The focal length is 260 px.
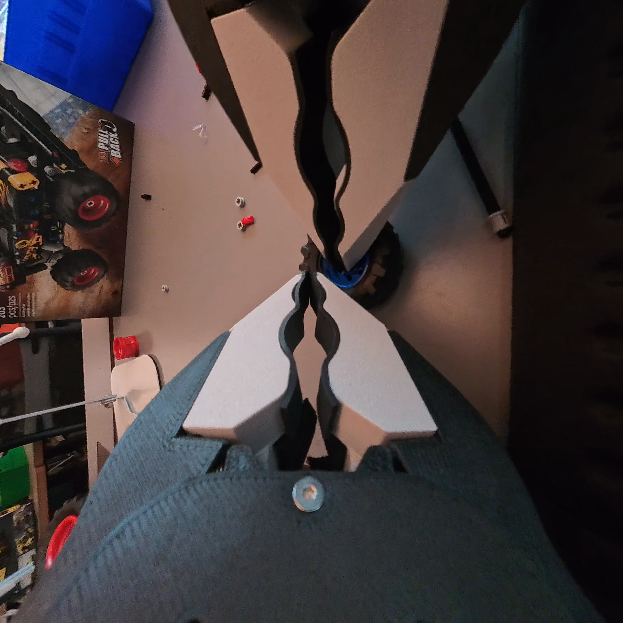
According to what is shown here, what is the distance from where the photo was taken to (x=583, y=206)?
0.087 m

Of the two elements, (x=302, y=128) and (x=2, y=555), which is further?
(x=2, y=555)

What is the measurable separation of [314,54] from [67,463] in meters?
2.321

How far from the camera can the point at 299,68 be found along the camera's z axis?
2.87 inches

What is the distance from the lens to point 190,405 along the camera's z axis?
70 millimetres

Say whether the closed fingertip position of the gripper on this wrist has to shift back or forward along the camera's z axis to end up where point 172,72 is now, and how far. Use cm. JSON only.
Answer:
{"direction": "forward", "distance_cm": 12.1}

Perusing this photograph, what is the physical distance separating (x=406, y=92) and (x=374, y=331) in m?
0.070

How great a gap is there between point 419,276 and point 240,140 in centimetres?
18.6

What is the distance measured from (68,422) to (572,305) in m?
1.693

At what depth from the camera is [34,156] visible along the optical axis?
0.909 ft

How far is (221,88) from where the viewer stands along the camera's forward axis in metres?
0.086

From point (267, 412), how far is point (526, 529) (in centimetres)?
5.6

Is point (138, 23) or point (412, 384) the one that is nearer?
point (412, 384)

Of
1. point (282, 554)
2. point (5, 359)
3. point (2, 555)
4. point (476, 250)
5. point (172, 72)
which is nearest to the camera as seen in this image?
point (282, 554)

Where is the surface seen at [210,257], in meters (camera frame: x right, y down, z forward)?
(-0.097, -0.051, 0.249)

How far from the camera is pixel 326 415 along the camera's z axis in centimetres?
7.8

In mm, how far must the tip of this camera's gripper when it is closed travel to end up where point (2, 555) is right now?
2152

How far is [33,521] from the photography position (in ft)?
4.350

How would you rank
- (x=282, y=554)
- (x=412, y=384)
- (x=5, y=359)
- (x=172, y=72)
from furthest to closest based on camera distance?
(x=5, y=359), (x=172, y=72), (x=412, y=384), (x=282, y=554)

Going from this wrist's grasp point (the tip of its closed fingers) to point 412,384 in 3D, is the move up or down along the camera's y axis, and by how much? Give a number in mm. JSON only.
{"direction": "down", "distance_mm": 37}

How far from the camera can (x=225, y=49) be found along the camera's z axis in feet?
0.251

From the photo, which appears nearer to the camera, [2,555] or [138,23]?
[138,23]

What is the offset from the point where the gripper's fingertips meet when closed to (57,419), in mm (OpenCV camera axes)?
(-1121, 493, 1001)

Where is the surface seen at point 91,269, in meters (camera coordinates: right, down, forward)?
(-0.290, -0.056, 0.345)

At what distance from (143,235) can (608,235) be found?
40.2cm

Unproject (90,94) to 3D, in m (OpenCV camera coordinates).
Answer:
(-0.292, -0.287, 0.346)

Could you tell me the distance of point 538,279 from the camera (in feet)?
0.323
